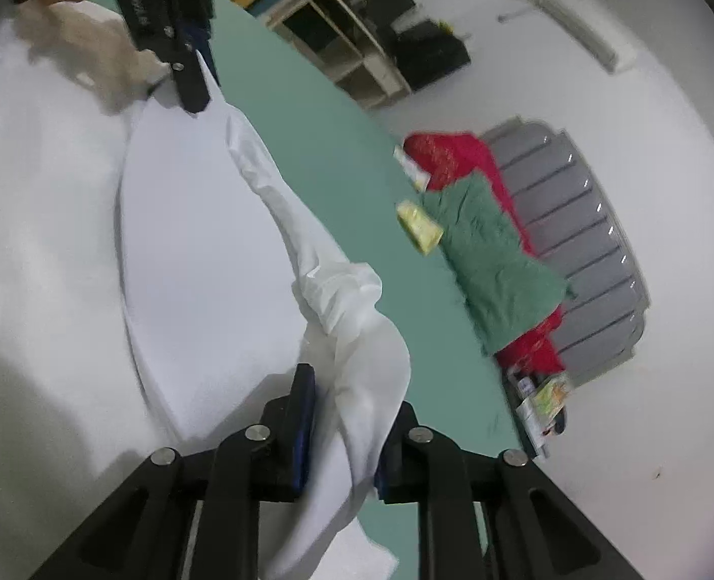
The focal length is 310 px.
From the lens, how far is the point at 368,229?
0.450 meters

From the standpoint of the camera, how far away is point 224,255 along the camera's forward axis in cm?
16.4

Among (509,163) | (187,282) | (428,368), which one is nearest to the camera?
(187,282)

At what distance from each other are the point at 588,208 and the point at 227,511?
73.42 inches

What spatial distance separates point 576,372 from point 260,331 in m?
1.782

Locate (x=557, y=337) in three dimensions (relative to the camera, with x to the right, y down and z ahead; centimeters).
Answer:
(107.9, 24.7, 141.3)

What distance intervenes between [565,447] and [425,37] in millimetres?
2642

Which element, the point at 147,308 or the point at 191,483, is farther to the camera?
the point at 147,308

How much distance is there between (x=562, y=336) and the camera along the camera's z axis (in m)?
1.398

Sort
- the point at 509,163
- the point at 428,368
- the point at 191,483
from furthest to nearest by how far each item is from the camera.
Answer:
the point at 509,163
the point at 428,368
the point at 191,483

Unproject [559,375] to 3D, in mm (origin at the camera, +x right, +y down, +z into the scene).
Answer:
(827, 338, 1040)

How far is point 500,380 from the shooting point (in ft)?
3.162

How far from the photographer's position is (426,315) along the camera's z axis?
0.504 m

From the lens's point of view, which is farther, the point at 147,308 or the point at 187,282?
the point at 187,282

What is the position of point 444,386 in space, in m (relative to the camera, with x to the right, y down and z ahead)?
(0.132, 0.143, 0.437)

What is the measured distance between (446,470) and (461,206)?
1.131 meters

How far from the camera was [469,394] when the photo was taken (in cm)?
53.9

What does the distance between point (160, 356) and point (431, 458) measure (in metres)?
0.113

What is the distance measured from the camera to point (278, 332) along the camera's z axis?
171mm

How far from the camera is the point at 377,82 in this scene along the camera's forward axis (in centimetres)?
153.1

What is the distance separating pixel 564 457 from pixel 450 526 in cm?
213.4

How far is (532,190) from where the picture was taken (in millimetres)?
1451

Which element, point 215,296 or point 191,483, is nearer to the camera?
point 191,483
